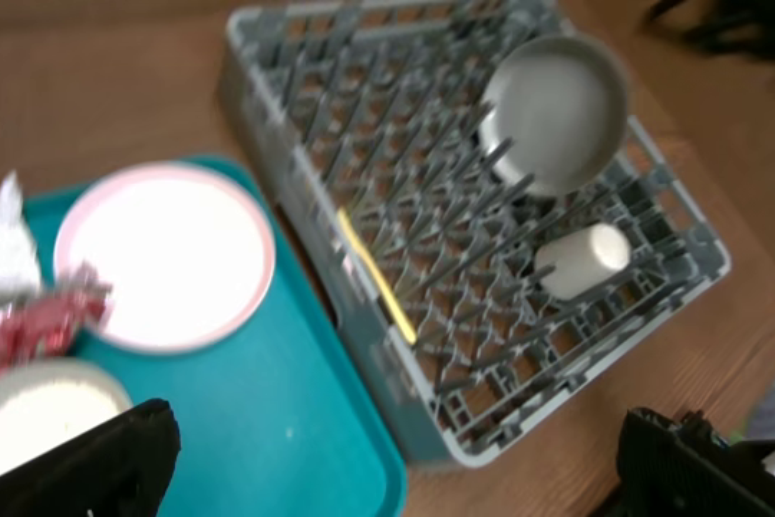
in-hand camera vertical offset from the tool axis to the teal tray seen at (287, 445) (centimetres; positive means down): 27
the teal tray left or right of hand: left
approach-axis distance from fingertips to the teal tray (centimetres): 23
